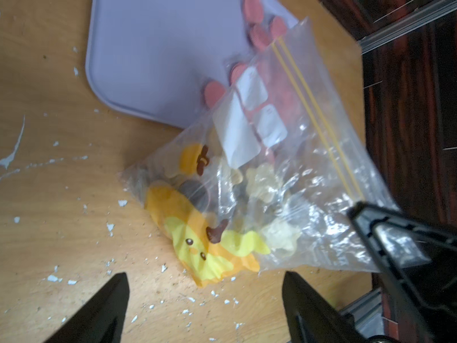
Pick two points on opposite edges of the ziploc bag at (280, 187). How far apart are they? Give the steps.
Real size ≈ 16.4 cm
Opposite edges: (180, 260), (355, 134)
Size in pixels = √((355 - 180)² + (260 - 134)²) = 216 px
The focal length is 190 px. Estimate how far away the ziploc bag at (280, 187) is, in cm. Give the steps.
Depth = focal length × real size / size in pixels = 190 × 16.4 / 216 = 14.4 cm
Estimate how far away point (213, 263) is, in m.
0.17
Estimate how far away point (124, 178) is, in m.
0.21
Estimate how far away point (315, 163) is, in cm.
13.1
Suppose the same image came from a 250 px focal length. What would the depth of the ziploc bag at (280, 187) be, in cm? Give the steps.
Depth = focal length × real size / size in pixels = 250 × 16.4 / 216 = 19.0 cm
